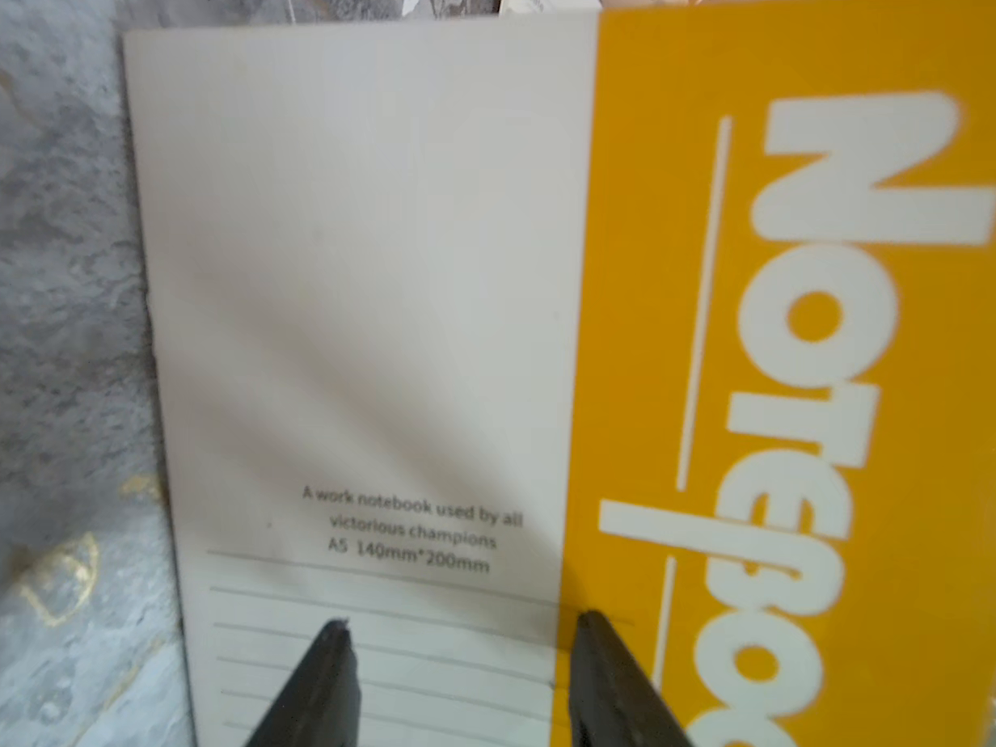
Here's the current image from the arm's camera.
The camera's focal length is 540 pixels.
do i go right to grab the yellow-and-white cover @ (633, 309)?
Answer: Yes
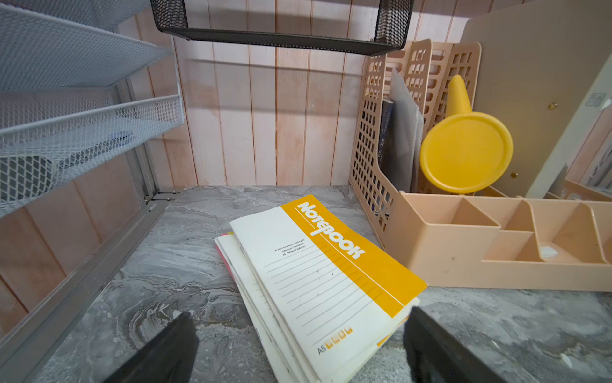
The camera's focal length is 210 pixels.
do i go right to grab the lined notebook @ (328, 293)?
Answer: Yes
